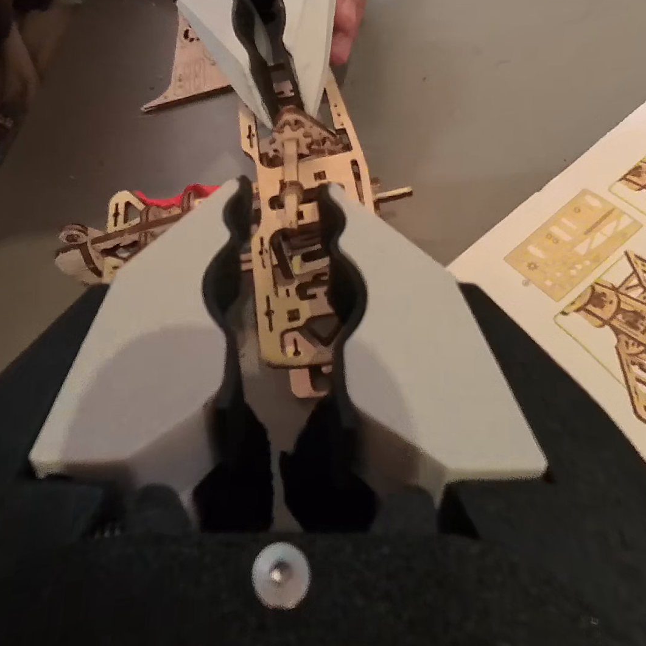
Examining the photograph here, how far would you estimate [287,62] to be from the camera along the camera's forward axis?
164mm

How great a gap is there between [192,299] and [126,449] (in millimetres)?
30

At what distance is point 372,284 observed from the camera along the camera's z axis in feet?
0.313

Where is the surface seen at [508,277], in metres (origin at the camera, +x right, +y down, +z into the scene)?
(0.062, -0.018, 0.171)

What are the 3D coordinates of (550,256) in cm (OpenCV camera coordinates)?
(7.7, -2.5, 17.1)

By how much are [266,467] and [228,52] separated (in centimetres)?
15.0

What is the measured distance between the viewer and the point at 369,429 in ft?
0.238

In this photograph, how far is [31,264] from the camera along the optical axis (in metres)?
0.235

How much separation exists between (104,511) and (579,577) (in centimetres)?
5.4

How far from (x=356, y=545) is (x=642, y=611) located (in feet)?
0.097

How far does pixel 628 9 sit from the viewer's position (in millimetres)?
221

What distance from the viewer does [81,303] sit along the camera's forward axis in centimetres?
8.8

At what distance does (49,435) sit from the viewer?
0.069 meters

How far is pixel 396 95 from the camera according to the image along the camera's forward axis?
0.230m

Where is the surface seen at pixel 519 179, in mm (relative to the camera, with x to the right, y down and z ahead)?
(81, -61, 203)

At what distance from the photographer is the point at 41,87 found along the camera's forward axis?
28.7cm
